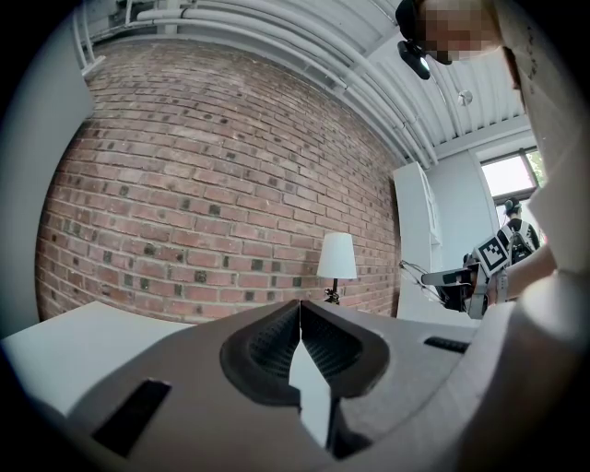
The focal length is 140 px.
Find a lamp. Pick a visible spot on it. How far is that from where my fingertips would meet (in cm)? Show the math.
Where the fingertips would meet: at (306, 297), depth: about 11.0 cm
Lamp: at (336, 259), depth: about 48.7 cm
Ahead = object depth - fingertip depth = 48.7 - 11.0 = 37.7 cm
Right of the fingertips: about 13.7 cm
Down from the fingertips: about 3.9 cm
Distance = sqrt(ahead^2 + right^2 + down^2) = sqrt(37.7^2 + 13.7^2 + 3.9^2) = 40.3 cm
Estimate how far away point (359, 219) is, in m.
0.835
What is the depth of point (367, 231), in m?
0.867
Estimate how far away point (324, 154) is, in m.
0.752
